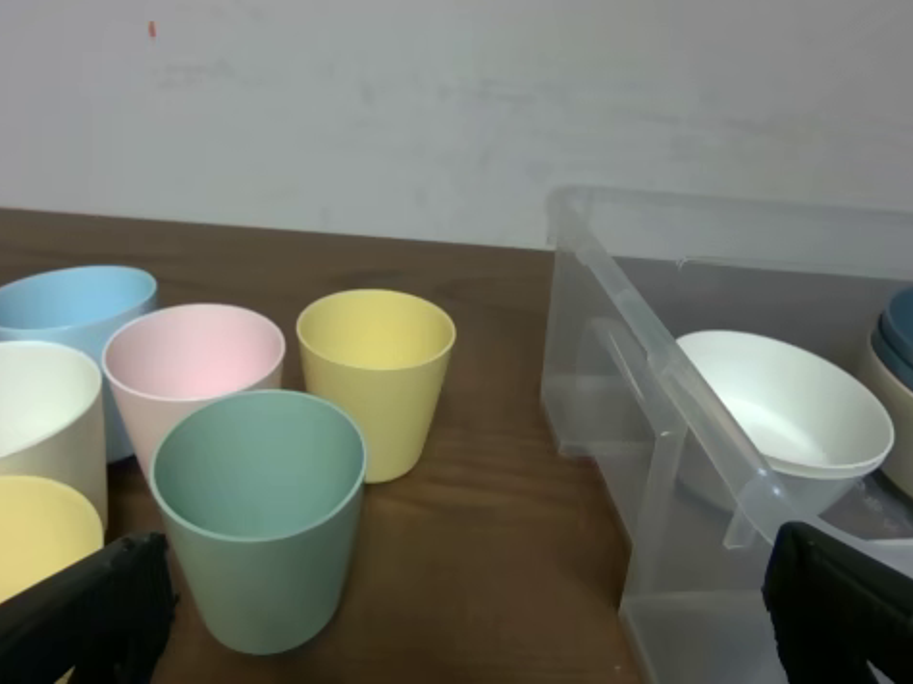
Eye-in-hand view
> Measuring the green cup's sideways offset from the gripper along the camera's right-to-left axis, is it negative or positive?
positive
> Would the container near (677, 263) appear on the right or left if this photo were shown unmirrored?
right
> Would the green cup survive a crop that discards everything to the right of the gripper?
yes
